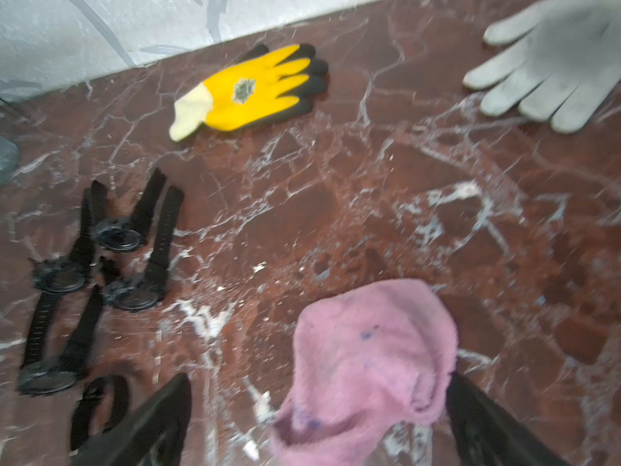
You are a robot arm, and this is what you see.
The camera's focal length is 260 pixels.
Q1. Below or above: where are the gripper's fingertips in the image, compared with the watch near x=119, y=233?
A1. Below

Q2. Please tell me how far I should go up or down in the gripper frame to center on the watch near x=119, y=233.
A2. 5.7 cm down

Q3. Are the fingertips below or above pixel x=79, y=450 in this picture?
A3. Above

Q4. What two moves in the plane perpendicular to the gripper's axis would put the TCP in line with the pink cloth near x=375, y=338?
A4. 4.7 cm right, 7.9 cm down

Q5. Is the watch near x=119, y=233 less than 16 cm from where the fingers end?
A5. No

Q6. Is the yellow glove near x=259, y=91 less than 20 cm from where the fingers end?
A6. No

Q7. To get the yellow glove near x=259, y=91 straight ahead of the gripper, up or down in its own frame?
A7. Up

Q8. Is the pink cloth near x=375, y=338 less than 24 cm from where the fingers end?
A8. Yes

